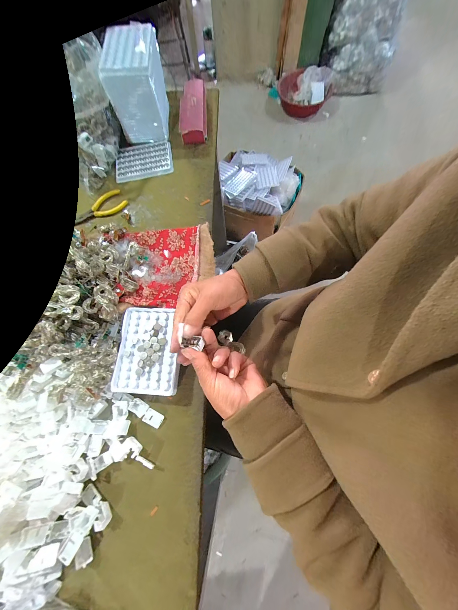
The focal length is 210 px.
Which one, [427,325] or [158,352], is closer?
[427,325]

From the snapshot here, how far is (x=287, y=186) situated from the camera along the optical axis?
0.884 meters

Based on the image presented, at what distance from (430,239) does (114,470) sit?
0.450 m

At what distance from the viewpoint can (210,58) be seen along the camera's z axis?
5.121ft

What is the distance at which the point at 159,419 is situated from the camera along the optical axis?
32.0 centimetres

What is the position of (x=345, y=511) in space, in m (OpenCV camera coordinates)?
(0.113, 0.201, 0.206)

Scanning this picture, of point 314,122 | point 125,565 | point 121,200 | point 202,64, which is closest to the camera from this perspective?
point 125,565

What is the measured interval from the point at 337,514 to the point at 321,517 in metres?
0.016

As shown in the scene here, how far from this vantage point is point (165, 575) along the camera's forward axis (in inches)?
10.62

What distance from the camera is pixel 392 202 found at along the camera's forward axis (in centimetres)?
22.5

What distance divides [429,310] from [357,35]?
5.935 feet

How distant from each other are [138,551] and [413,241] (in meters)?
0.467

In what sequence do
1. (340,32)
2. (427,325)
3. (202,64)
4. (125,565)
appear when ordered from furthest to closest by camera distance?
(202,64) > (340,32) > (125,565) > (427,325)

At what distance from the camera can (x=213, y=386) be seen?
251 millimetres

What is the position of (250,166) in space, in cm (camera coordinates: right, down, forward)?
(9.0, -59.5, 90.9)

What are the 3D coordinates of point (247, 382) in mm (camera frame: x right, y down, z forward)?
(24, 98, 266)

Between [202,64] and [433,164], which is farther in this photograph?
[202,64]

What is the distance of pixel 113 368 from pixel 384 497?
1.107 feet

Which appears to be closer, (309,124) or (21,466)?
(21,466)

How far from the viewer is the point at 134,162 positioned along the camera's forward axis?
1.524 feet

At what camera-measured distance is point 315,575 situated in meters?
0.201

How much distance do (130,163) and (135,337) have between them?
0.389 metres

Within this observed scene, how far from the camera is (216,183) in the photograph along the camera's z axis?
706mm
